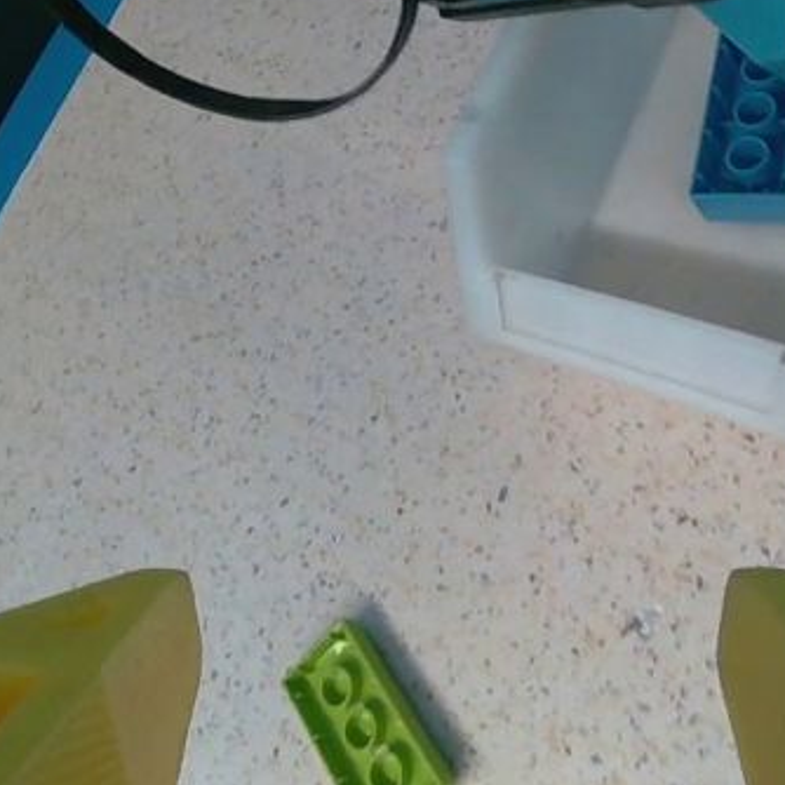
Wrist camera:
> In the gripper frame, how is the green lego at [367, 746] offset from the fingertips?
2.6 centimeters to the left; 18.9 centimeters down; 12.4 centimeters forward.
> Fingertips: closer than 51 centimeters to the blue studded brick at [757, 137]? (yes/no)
Yes.
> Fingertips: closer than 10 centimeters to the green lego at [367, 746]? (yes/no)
No.
